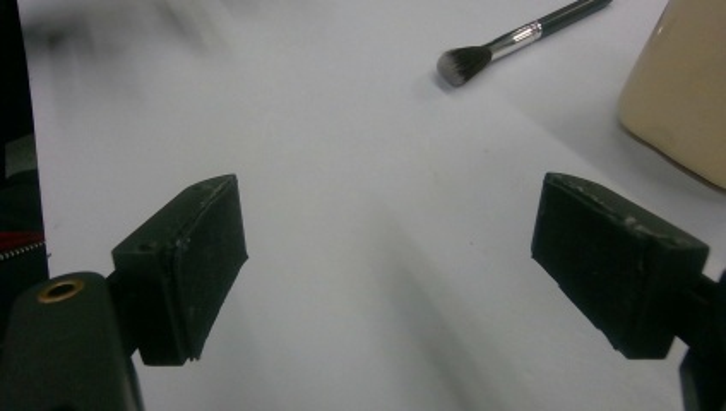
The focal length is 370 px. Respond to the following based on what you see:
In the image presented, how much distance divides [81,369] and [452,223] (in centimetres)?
15.8

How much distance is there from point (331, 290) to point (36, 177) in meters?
0.239

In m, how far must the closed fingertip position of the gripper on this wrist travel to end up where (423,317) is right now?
0.064

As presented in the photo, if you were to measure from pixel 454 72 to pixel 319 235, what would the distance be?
0.446 ft

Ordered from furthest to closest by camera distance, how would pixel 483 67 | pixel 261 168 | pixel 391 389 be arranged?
pixel 483 67, pixel 261 168, pixel 391 389

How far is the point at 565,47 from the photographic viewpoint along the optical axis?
254 millimetres

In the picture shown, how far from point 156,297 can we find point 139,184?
0.189m

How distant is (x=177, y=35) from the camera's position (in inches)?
12.64

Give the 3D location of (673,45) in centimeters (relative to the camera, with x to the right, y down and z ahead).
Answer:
(13.4, -6.9, 16.0)

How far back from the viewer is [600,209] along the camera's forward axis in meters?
0.078

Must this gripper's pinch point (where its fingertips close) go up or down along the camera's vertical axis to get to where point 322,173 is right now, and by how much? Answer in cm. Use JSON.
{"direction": "up", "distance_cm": 2.4}

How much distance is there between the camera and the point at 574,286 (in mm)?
87

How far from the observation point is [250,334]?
0.534 feet

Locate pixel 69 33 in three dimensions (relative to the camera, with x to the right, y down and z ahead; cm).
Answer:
(-26.9, -15.8, 34.0)

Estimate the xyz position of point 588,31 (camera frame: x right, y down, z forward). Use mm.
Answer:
(160, -123, 261)

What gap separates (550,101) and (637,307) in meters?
0.186

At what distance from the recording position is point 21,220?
241 millimetres

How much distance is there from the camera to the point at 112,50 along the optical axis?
31.7cm

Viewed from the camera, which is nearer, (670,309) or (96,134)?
(670,309)

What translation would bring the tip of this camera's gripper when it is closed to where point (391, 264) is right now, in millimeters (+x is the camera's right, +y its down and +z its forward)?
(5, 21, 63)

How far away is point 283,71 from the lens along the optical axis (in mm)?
274

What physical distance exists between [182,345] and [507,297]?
13.2 cm

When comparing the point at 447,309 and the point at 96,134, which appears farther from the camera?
the point at 96,134

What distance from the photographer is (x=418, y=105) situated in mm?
237

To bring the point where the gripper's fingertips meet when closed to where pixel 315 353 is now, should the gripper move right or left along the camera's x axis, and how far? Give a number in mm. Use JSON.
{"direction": "left", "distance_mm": 28}

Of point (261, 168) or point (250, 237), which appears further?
point (261, 168)

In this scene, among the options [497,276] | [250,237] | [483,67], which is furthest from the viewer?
[483,67]
